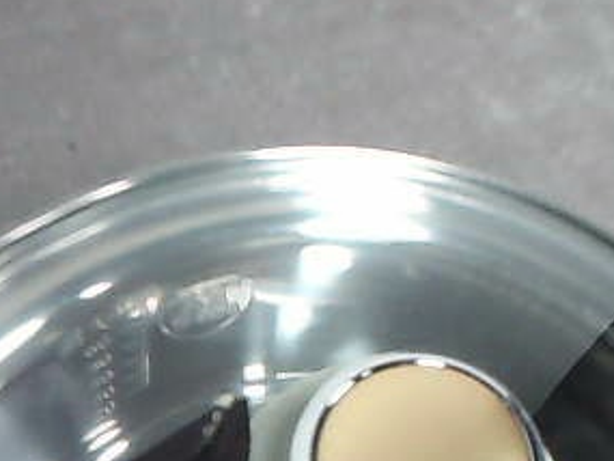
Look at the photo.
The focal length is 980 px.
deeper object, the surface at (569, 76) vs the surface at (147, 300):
The surface at (569, 76).
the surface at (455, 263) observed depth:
0.279 metres.
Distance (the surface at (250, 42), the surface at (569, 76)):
0.174 metres.
